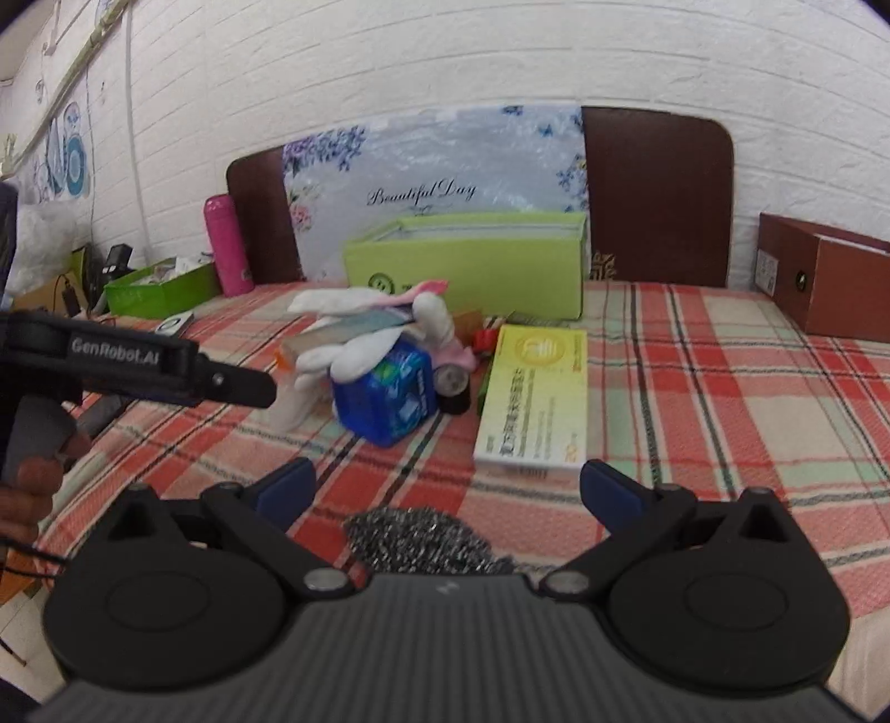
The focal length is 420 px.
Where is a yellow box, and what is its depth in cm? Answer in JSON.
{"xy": [533, 430], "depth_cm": 24.4}
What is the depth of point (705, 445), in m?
0.241
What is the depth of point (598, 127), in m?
0.458
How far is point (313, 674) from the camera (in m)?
0.036
